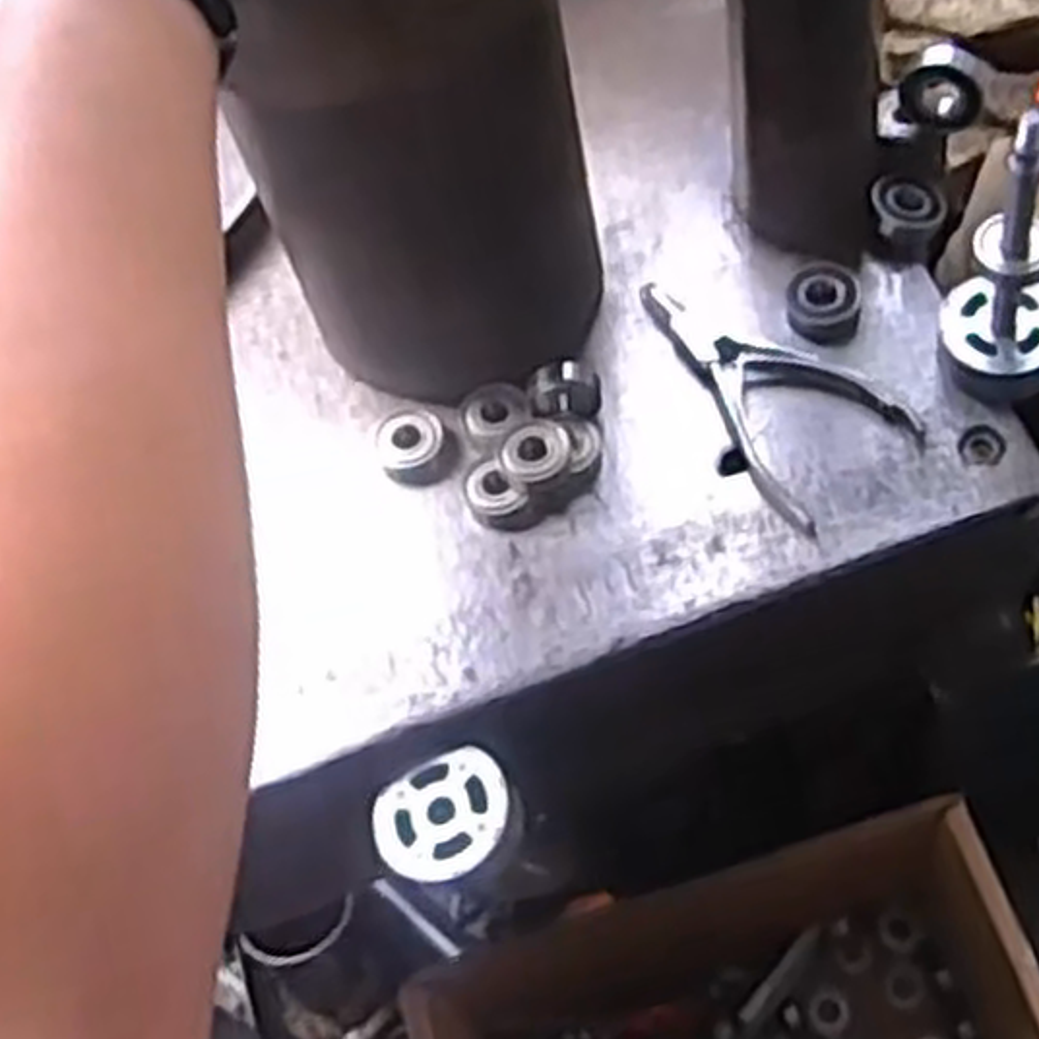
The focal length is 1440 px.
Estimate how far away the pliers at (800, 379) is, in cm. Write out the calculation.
Edge pixels: (641, 288), (920, 440)
Physical size parallel to the image plane ≈ 13.5 cm
Apparent size = sqrt((920 - 641)^2 + (440 - 288)^2) = 318 px
Depth = focal length * physical size / apparent size = 1440 * 13.5 / 318 = 61.1 cm
